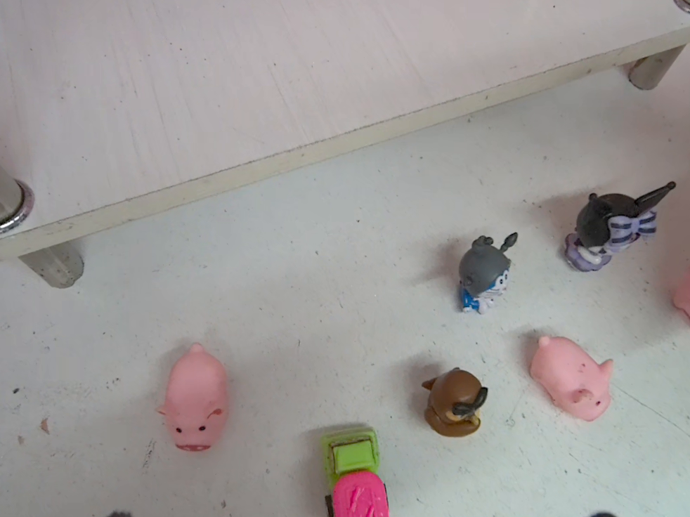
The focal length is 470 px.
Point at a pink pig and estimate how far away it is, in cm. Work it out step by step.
Location: (567, 373)
Opposite edges: (558, 406), (585, 352)
Apparent size = sqrt((585 - 558)^2 + (406 - 352)^2) = 60 px
Real size: about 3.2 cm
Depth = focal length * real size / apparent size = 470 * 3.2 / 60 = 25.1 cm
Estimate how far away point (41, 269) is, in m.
0.267
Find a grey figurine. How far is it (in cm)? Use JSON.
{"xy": [483, 270], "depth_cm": 26.4}
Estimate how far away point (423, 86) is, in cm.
28.6
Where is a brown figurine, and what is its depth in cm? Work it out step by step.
Location: (459, 393)
Opposite edges: (453, 369), (458, 436)
Apparent size = sqrt((458 - 453)^2 + (436 - 369)^2) = 67 px
Real size: about 3.3 cm
Depth = focal length * real size / apparent size = 470 * 3.3 / 67 = 23.1 cm
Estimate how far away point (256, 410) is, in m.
0.263
